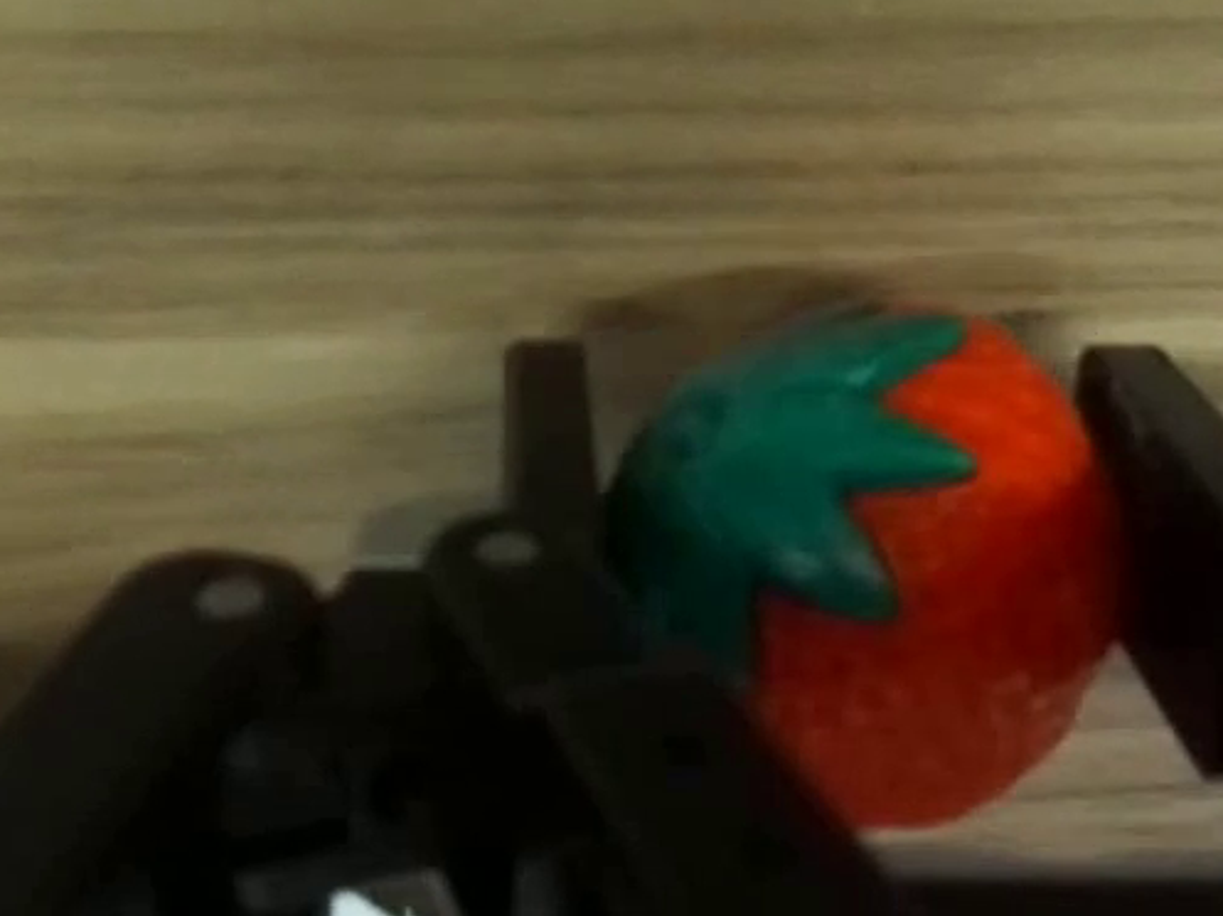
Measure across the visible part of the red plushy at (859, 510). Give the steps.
Physical size ≈ 4.1 cm
Endpoints: (706, 365), (1075, 716)
Size in the image = sqrt((1075 - 706)^2 + (716 - 365)^2) = 509 px
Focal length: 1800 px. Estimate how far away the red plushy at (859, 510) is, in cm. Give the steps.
Depth = focal length * physical size / size in the image = 1800 * 4.1 / 509 = 14.5 cm
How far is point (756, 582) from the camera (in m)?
0.144
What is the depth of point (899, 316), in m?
0.154
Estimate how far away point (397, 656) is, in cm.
12.1
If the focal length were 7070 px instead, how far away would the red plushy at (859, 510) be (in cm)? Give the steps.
Depth = focal length * physical size / size in the image = 7070 * 4.1 / 509 = 56.9 cm
